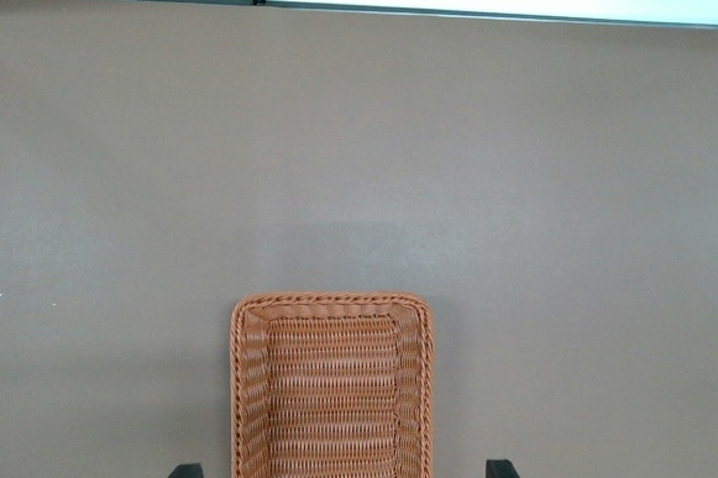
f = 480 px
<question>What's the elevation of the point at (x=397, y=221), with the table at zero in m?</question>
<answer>approx. 0.000 m</answer>
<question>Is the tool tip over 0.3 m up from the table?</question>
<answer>yes</answer>
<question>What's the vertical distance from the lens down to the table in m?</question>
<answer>approx. 0.639 m</answer>
